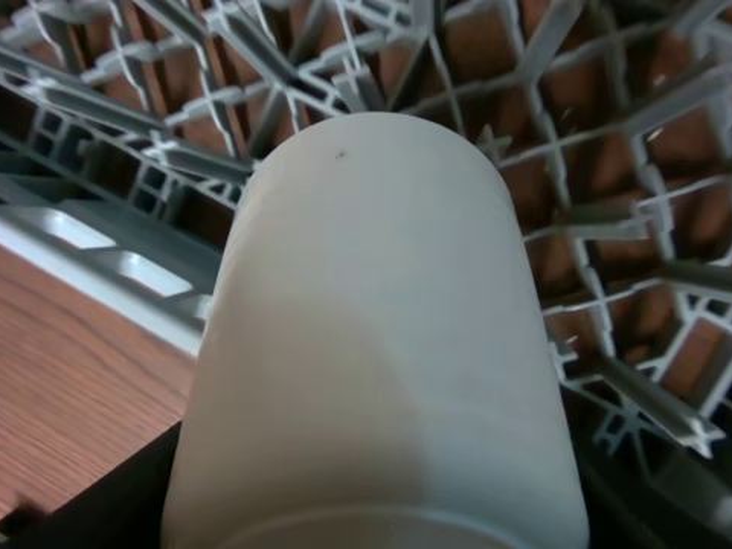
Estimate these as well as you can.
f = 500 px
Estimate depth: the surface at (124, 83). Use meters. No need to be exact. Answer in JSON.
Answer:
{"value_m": 0.26}
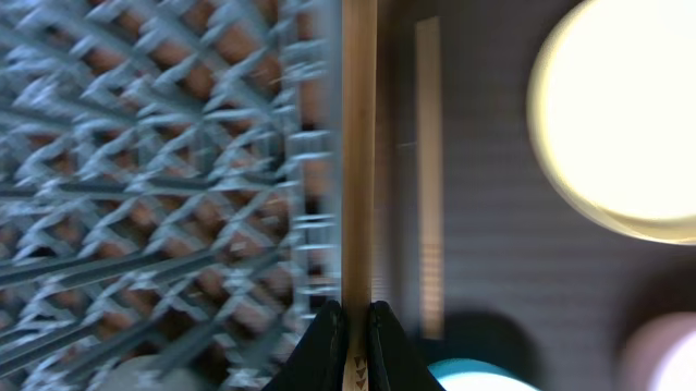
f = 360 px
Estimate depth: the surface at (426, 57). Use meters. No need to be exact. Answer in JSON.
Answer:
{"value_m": 0.27}
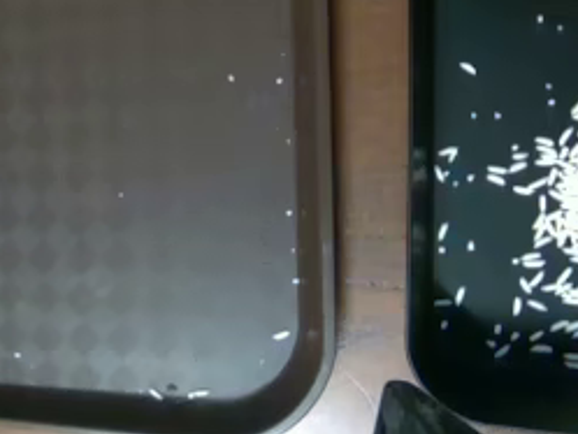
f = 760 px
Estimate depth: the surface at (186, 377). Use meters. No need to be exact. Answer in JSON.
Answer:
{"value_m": 0.31}
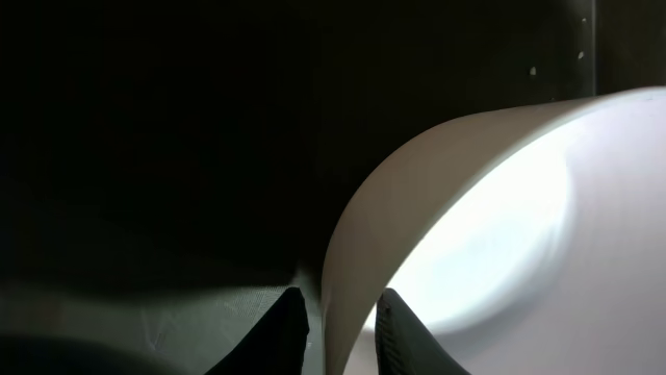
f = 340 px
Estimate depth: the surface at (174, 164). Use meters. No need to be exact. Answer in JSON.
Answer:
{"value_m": 0.08}
